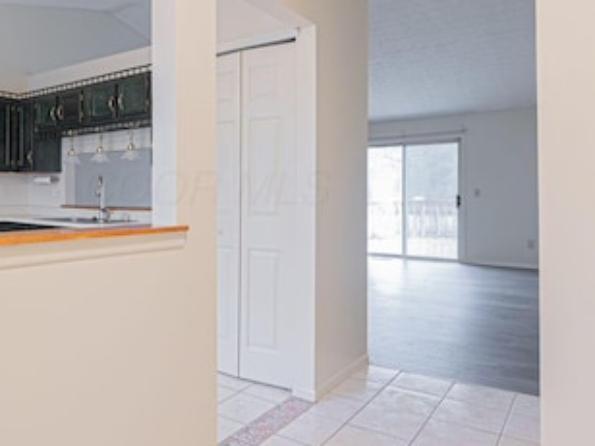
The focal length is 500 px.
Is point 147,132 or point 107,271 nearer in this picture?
point 107,271

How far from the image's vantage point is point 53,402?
1.50 m

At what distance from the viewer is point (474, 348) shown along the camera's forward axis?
441 centimetres

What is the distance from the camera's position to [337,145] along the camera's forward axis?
10.9ft

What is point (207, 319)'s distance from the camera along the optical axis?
7.13ft

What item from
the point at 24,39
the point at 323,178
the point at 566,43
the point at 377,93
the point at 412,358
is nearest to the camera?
the point at 566,43

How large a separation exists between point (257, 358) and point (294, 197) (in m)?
1.09

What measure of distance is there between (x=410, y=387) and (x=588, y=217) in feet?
9.03

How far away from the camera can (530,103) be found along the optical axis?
8560 mm

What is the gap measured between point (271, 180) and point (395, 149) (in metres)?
7.35

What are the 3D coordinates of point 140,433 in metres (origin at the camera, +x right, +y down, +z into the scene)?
(-0.59, 0.77, 1.84)

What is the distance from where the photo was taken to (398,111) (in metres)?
9.26

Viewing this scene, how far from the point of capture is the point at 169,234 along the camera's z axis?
1927mm

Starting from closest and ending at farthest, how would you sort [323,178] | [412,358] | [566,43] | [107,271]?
1. [566,43]
2. [107,271]
3. [323,178]
4. [412,358]

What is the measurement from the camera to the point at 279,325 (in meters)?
3.30

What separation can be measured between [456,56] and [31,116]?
5034 millimetres

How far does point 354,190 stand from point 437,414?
4.70ft

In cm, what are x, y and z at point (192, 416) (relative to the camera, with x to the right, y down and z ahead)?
(-46, 80, 212)

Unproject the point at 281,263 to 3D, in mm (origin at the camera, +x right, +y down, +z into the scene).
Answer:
(-136, 248, 3265)

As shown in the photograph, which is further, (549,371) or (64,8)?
(64,8)

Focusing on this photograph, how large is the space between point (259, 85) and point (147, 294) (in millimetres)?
1874

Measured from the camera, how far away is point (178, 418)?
2.04 meters

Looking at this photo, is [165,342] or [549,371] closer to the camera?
[549,371]
